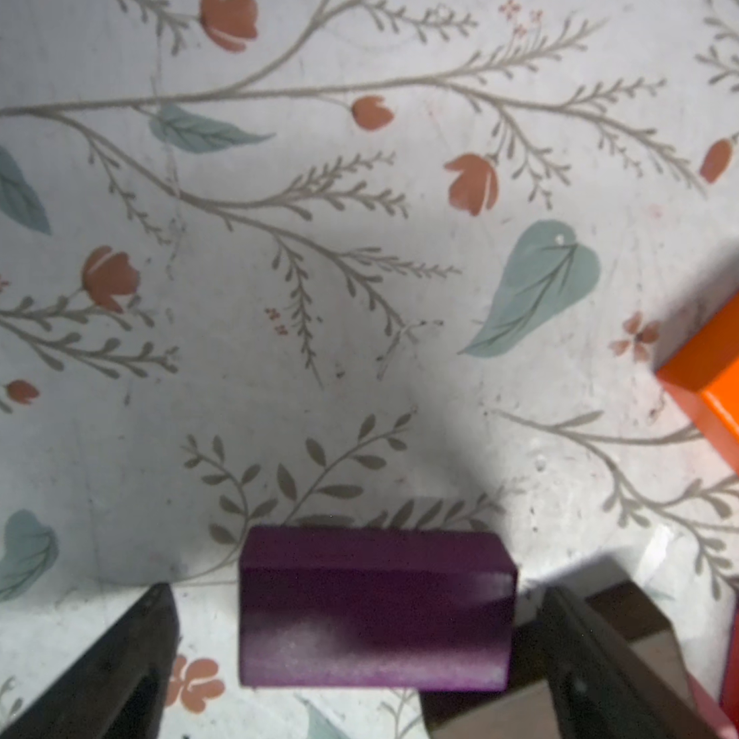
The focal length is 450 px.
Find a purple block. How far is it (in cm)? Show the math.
Location: (373, 611)
Edges: (239, 606), (514, 612)
Size in pixels = √((514 - 239)² + (612 - 606)²) = 275 px
Physical size ≈ 5.8 cm
Distance from the camera = focal length · physical size / size in pixels = 450 · 5.8 / 275 = 9.5 cm
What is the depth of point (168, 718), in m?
0.11
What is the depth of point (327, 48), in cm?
8.7
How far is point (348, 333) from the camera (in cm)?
9.7
